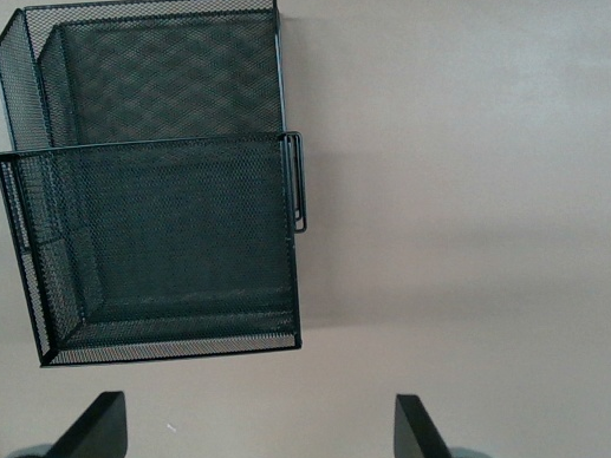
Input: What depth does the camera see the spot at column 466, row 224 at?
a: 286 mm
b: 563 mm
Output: b
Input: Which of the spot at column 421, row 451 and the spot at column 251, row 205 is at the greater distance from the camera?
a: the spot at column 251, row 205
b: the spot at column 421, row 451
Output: a
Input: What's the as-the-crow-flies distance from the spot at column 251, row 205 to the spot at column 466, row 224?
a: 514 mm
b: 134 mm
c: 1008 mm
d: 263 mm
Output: d
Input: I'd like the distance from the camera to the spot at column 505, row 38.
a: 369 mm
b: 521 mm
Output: b
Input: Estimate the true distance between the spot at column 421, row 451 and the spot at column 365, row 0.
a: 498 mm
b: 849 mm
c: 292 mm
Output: a
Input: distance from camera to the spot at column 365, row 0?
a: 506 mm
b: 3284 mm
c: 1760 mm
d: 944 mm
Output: a
